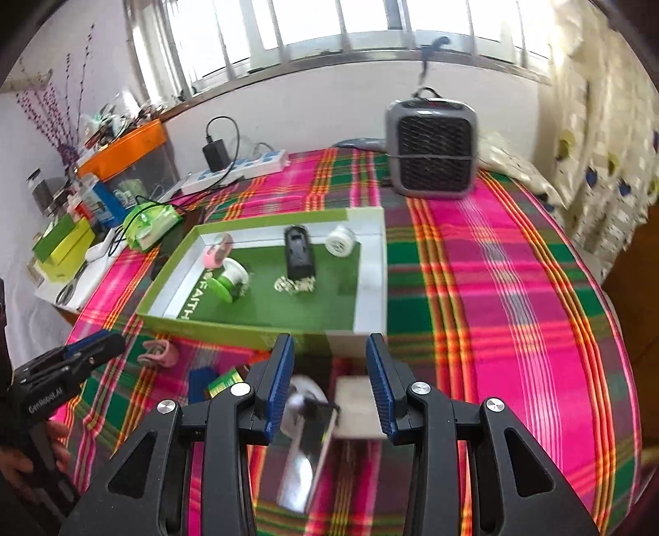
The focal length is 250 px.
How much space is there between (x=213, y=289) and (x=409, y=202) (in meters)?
0.255

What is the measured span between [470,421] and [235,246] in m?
0.301

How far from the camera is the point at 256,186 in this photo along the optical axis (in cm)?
43.4

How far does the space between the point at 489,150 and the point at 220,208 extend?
1.612ft

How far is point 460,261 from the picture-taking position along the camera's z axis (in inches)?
8.81

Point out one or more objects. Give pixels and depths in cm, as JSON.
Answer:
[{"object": "shallow green box", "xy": [231, 332], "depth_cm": 17.9}, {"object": "white block", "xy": [356, 406], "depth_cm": 13.7}, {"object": "pink clip", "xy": [159, 353], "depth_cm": 19.2}, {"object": "grey heater", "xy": [431, 149], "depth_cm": 25.4}]

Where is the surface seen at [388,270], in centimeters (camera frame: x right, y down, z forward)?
(5.7, -0.6, 23.3)

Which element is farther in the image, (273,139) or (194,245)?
(273,139)

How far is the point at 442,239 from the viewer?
0.248 metres

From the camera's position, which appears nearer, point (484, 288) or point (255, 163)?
point (484, 288)

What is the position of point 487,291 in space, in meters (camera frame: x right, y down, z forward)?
(0.143, 0.013, 0.194)

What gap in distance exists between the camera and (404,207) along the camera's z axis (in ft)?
0.985

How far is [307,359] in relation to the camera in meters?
0.185

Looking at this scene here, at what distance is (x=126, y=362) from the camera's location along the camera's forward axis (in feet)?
0.673

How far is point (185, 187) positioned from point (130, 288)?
0.294 meters

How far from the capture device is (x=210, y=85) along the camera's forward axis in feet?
1.729

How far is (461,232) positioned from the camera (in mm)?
252

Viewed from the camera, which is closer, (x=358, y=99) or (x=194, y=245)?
(x=194, y=245)
